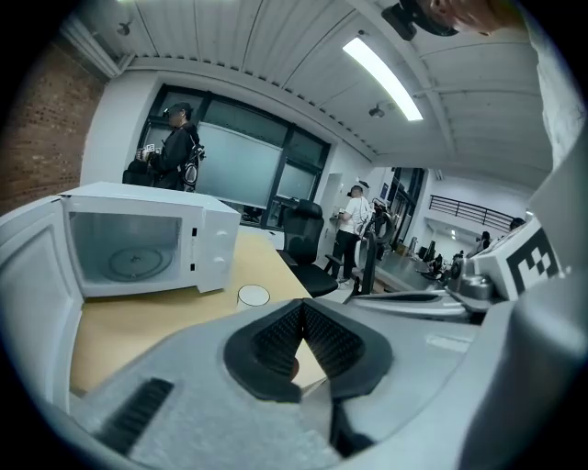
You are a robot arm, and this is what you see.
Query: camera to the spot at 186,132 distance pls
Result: 0.81 metres
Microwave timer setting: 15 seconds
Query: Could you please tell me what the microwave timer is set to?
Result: The microwave timer is set to 15 seconds.
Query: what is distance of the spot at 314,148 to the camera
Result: 2.74 metres
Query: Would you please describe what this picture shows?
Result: A wide-angle view past a gripper's dark ridged jaws shows an open white microwave on a light wooden table, with an office chair and several people in the room behind it.
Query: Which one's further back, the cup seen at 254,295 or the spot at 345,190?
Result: the spot at 345,190
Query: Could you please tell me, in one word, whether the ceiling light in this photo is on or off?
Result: On
